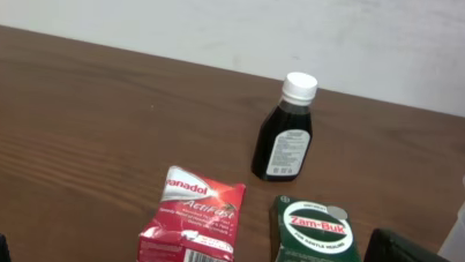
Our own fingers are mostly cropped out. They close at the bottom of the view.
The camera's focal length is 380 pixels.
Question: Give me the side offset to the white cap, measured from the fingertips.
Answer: 10.8cm to the right

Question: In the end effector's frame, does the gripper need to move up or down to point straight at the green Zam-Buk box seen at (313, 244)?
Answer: down

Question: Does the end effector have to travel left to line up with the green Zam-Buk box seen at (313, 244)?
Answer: no

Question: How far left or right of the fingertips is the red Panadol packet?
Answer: 0.7cm to the right

